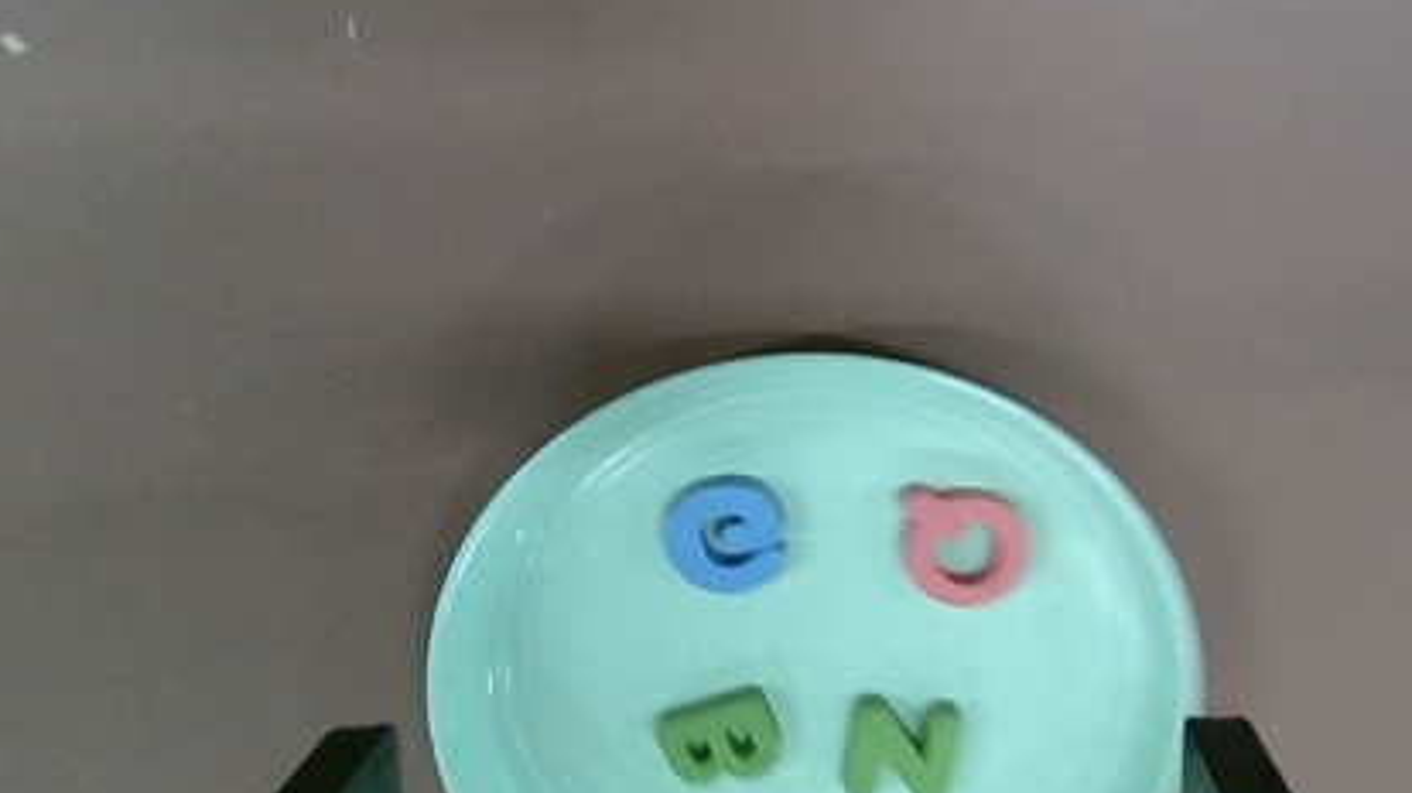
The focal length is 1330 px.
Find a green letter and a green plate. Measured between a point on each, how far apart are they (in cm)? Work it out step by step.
Green letter: at (921, 753), depth ≈ 36.2 cm
Green plate: at (822, 753), depth ≈ 36.5 cm
Gap in the image plane ≈ 2.7 cm
Depth gap = 36.5 - 36.2 = 0.3 cm
Distance = √(gap in the image plane² + depth gap²) = √(2.7² + 0.3²) = 2.7 cm
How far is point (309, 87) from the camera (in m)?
0.32
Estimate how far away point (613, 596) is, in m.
0.35
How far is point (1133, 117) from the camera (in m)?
0.32
